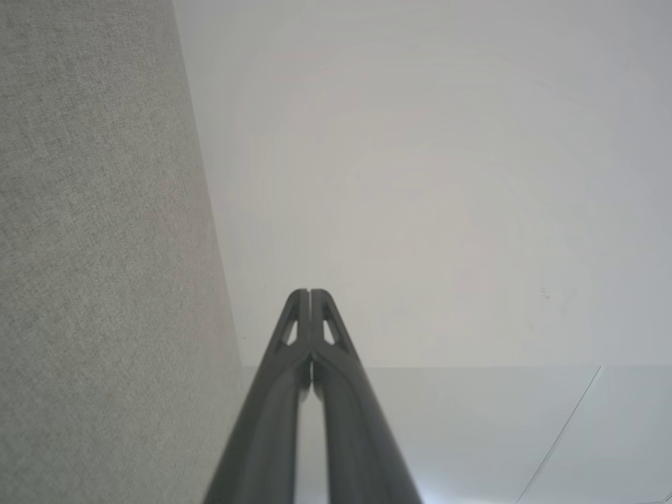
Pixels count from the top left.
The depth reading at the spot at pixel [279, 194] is 61.8 cm.
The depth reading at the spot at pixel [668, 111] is 46.7 cm.
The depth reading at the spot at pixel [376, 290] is 70.4 cm.
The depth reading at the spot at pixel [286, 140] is 56.5 cm.
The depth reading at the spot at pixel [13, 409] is 13.9 cm.
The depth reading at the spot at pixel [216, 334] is 42.1 cm.
